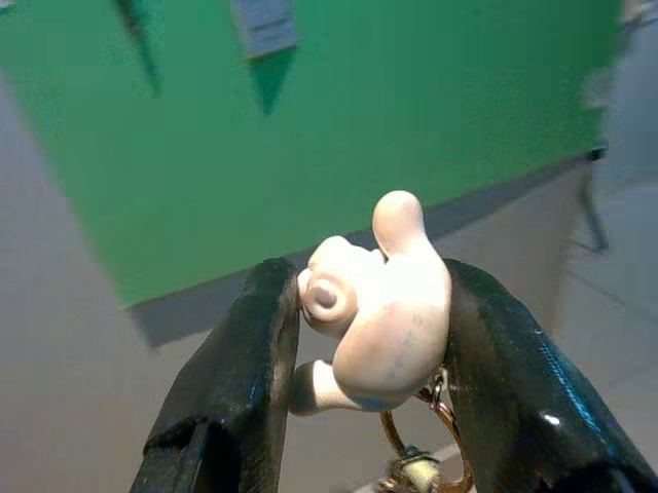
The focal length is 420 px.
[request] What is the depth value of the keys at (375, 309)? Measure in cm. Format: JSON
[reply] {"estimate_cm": 8.1}
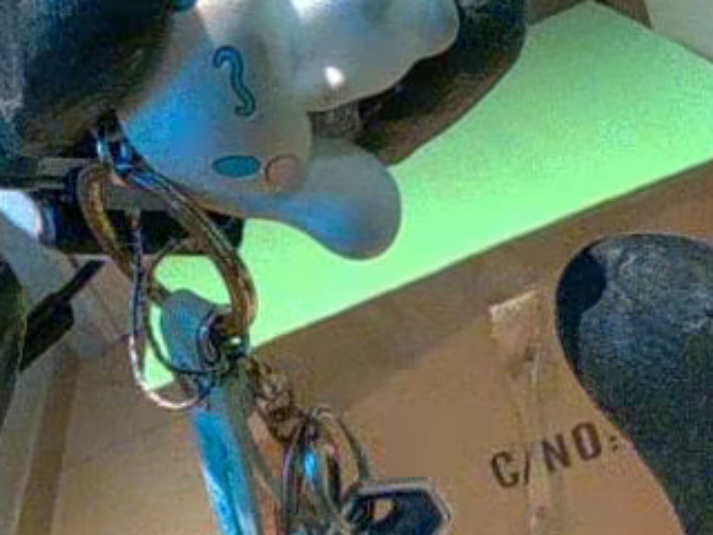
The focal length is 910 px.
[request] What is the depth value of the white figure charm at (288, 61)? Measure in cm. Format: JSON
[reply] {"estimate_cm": 12.6}
